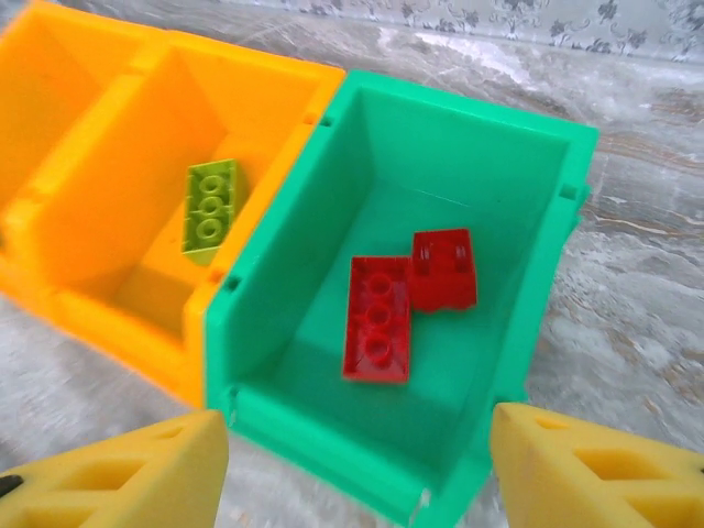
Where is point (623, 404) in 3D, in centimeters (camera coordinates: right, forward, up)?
(13.2, 20.7, -6.8)

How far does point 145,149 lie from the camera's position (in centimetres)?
25.4

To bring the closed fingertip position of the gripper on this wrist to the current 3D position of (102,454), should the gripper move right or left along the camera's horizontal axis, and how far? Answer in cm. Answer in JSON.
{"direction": "left", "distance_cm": 4.3}

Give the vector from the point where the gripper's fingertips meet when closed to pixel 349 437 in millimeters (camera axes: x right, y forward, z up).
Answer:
(-3, 88, -38)

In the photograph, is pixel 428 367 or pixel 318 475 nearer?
pixel 318 475

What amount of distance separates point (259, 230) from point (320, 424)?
0.287 feet

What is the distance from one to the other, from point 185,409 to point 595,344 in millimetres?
225

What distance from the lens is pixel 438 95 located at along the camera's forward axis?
20.1 centimetres

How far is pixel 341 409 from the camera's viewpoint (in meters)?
0.22

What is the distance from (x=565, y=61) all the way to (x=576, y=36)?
3.4 centimetres

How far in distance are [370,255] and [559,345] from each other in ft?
0.37

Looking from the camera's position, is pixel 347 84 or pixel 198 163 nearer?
pixel 347 84

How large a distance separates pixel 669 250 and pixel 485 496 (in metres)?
0.16

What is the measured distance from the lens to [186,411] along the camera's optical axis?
241mm

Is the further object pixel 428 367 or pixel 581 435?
pixel 428 367

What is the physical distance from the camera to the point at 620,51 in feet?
1.01

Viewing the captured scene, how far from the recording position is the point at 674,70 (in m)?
0.28

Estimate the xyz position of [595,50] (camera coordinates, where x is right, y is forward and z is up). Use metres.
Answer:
(0.179, 0.315, 0.159)

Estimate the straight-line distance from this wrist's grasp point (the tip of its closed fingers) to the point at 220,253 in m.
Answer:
0.12

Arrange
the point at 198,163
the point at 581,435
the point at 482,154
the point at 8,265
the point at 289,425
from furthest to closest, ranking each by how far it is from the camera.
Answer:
the point at 198,163 → the point at 8,265 → the point at 482,154 → the point at 289,425 → the point at 581,435

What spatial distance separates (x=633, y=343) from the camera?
0.22 metres

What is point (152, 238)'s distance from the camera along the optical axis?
0.28 meters

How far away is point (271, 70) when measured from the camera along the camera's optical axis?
229 mm

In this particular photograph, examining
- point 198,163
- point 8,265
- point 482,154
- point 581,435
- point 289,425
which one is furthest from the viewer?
point 198,163

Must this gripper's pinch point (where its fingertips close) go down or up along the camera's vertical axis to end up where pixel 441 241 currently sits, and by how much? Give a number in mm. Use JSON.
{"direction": "up", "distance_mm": 47}

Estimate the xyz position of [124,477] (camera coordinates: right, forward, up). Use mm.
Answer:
(-38, 71, -36)

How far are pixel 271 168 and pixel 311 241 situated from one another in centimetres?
4.2
